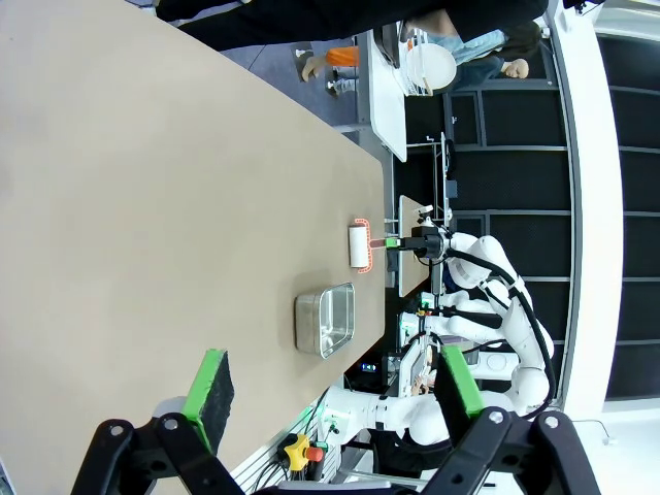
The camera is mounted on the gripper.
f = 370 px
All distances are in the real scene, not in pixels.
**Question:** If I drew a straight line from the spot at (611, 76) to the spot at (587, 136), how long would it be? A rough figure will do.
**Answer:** 1.0 metres

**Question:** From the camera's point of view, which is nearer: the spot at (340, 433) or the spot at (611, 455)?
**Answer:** The spot at (340, 433)

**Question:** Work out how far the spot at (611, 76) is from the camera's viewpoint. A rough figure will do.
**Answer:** 3.4 metres

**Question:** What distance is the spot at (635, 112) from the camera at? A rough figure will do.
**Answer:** 3.3 metres

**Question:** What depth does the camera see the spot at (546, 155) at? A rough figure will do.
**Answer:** 4.0 metres

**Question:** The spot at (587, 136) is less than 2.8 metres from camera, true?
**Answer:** No

